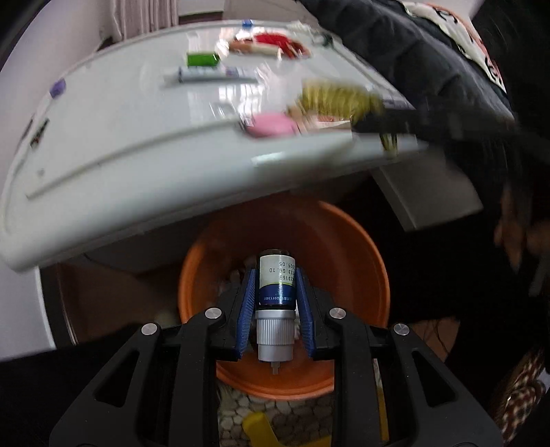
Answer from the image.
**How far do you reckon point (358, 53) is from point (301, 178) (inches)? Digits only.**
17.7

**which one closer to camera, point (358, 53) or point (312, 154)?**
point (312, 154)

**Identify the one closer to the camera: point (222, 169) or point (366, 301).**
point (222, 169)

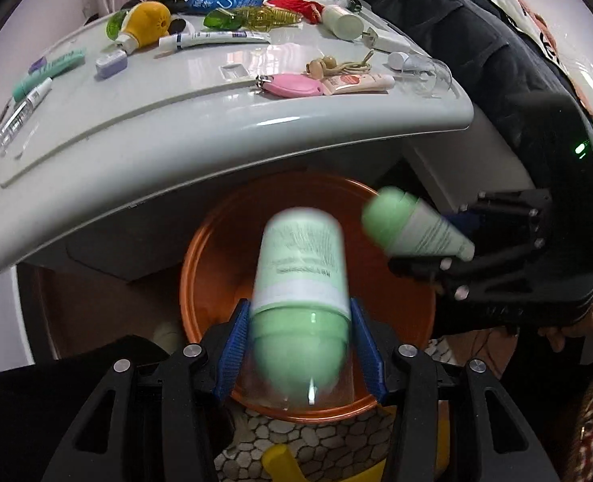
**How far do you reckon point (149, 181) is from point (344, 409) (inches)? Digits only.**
9.2

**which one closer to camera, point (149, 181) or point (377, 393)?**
point (377, 393)

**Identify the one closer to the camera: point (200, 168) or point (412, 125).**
point (200, 168)

